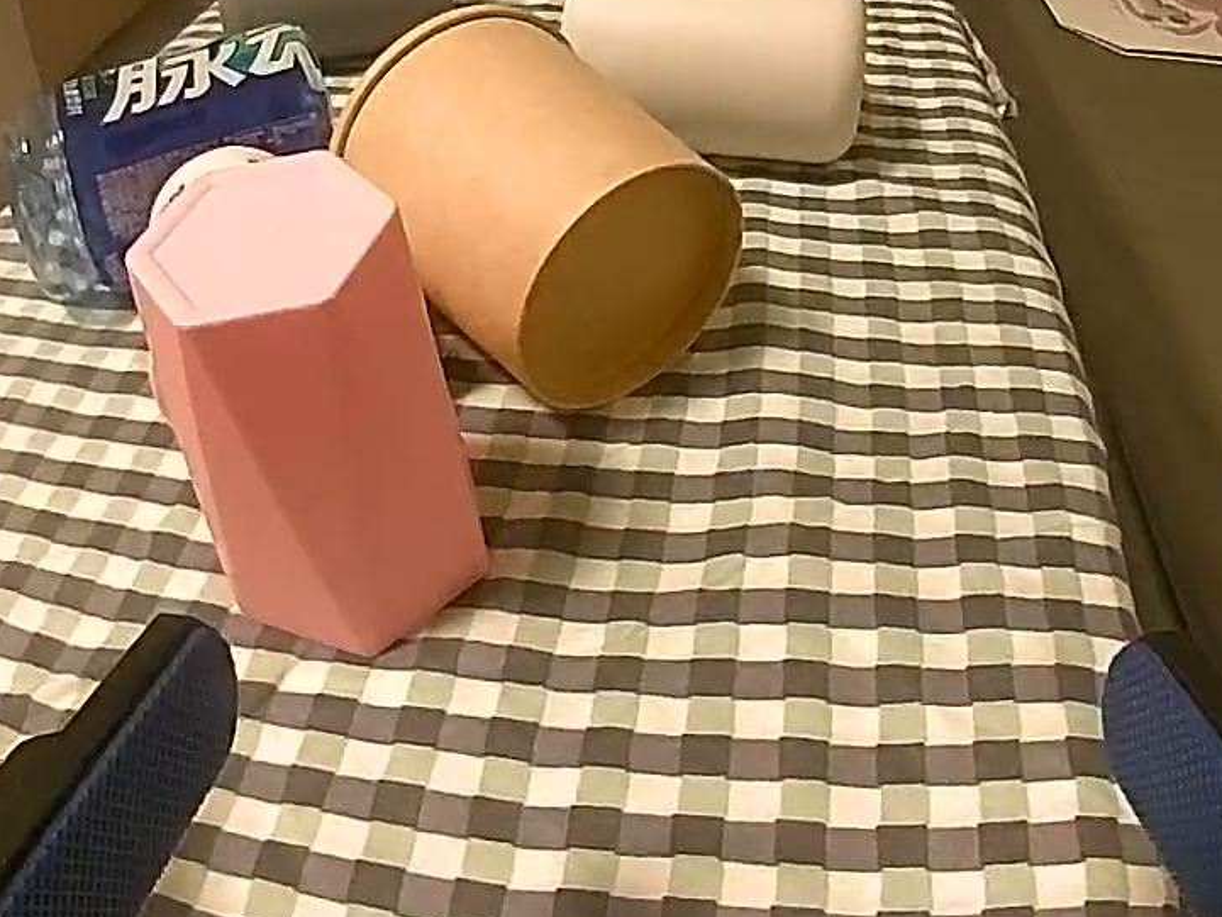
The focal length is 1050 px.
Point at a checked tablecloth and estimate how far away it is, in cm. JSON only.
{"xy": [609, 716], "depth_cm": 21.0}
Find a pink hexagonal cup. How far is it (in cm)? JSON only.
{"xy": [312, 402], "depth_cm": 17.8}
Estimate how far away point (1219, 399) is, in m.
0.597
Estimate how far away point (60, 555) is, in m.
0.235
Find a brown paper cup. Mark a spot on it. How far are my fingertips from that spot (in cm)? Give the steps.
Where the fingertips would meet: at (684, 614), depth ≈ 12.9 cm
Brown paper cup: at (549, 207), depth ≈ 23.8 cm
Ahead = object depth - fingertip depth = 23.8 - 12.9 = 10.9 cm
Right of the fingertips ≈ -3.0 cm
Down from the fingertips ≈ -6.4 cm
Straight-line distance = sqrt(ahead^2 + right^2 + down^2) = sqrt(10.9^2 + (-3.0)^2 + (-6.4)^2) = 13.0 cm
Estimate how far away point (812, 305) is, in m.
0.314
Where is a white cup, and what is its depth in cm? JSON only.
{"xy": [719, 55], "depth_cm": 34.0}
